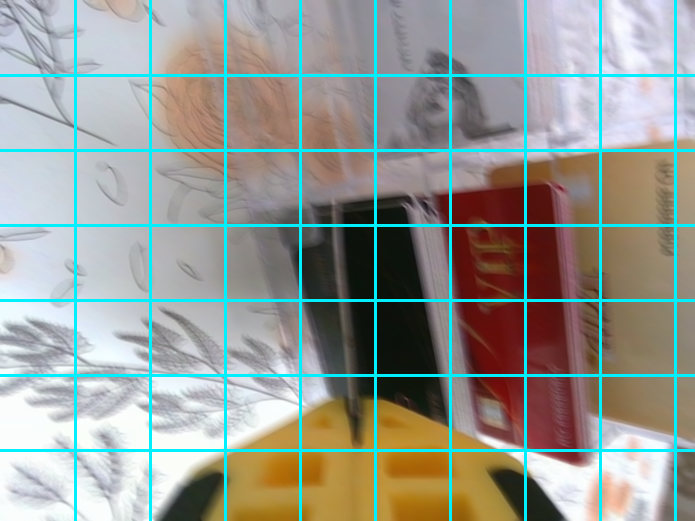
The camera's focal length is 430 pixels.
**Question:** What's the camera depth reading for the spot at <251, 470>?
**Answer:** About 64 millimetres.

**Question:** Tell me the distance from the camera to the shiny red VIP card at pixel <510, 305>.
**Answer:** The camera is 122 millimetres from the shiny red VIP card at pixel <510, 305>.

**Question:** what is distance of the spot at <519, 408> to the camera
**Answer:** The camera is 132 millimetres from the spot at <519, 408>.

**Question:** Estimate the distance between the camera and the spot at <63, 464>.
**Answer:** Depth: 115 millimetres.

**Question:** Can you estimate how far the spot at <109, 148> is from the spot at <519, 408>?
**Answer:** Roughly 143 millimetres.

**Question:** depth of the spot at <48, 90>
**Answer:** About 107 millimetres.

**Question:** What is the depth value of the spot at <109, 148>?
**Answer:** Approximately 116 millimetres.

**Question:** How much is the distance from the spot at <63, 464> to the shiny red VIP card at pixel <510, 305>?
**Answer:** It's about 132 millimetres.

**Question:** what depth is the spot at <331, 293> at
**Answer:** 133 millimetres from the camera.

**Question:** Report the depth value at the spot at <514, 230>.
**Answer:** Depth: 114 millimetres.

